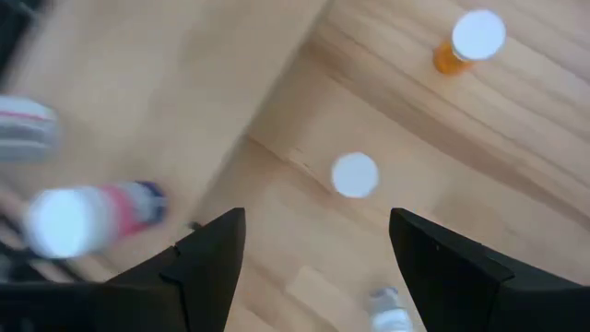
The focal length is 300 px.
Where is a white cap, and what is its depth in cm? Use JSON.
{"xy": [480, 29], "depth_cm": 27.1}
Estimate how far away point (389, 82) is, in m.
0.349
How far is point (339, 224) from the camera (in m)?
0.363
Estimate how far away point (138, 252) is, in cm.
24.1
